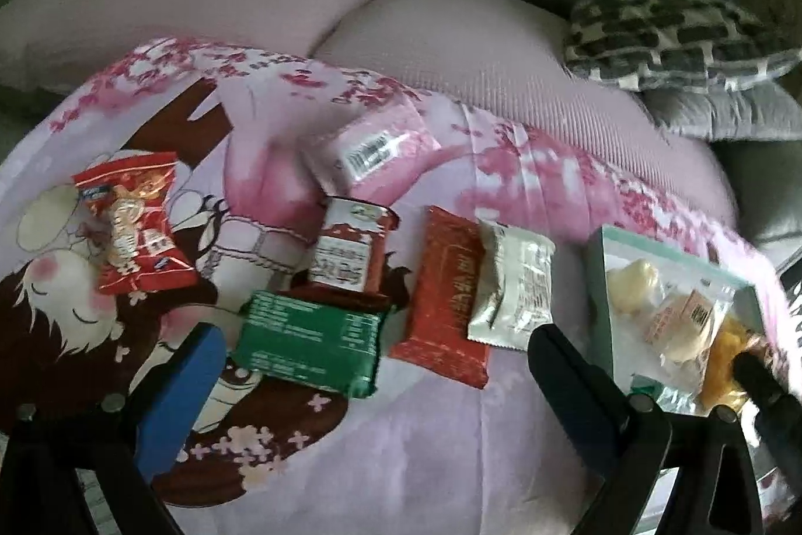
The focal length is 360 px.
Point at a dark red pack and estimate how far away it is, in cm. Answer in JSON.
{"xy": [353, 249], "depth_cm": 20.7}
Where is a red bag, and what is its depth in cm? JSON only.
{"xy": [134, 232], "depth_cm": 17.1}
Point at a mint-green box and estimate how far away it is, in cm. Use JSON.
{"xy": [601, 290], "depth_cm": 21.4}
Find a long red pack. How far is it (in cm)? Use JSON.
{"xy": [449, 296], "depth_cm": 21.3}
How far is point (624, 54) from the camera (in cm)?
38.2
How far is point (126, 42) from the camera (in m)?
0.431
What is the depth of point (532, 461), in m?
0.165
